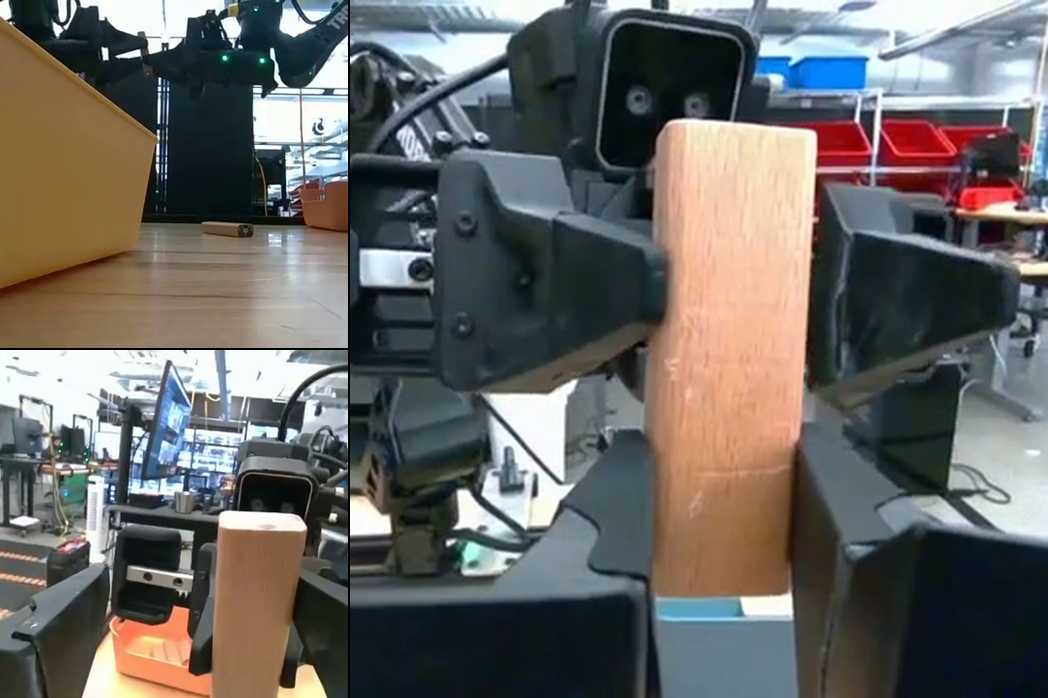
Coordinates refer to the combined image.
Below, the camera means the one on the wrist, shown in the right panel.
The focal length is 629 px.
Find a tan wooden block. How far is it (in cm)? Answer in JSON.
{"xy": [729, 350], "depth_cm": 9.7}
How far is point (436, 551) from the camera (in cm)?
50.7
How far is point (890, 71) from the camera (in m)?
4.522
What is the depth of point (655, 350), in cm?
9.8
